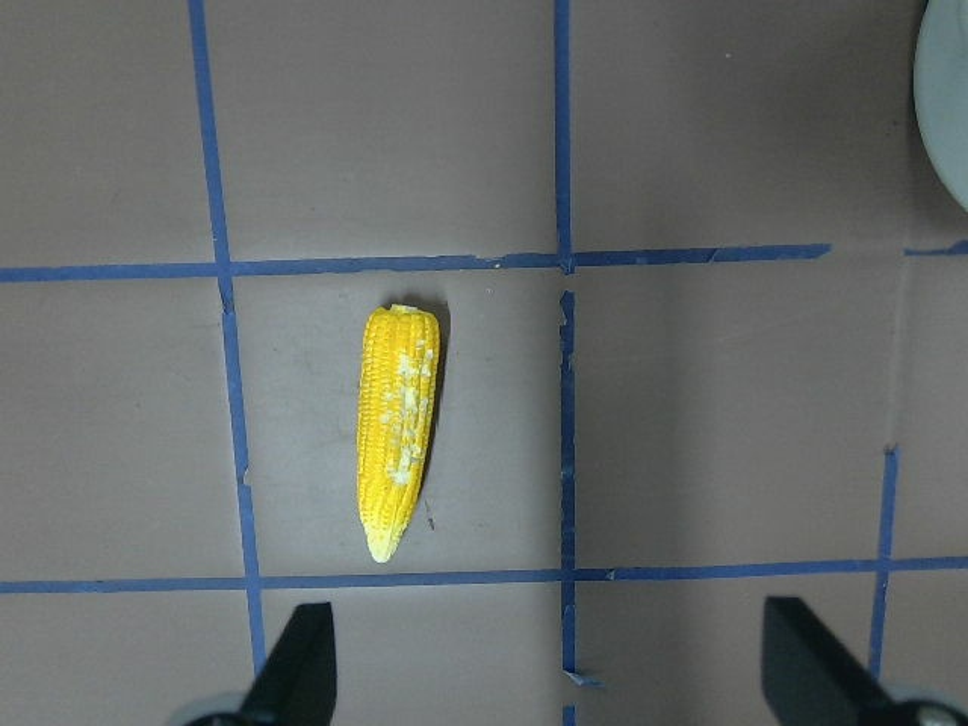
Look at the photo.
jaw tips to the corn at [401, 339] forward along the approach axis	30.5 cm.
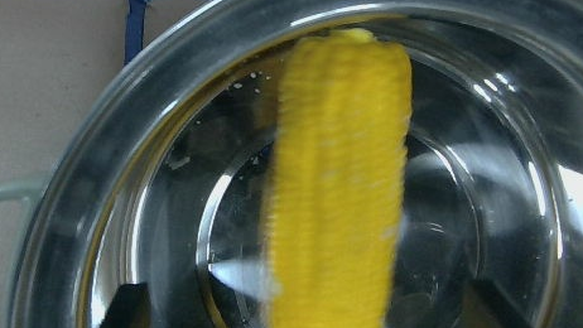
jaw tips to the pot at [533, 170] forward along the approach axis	10.0 cm.
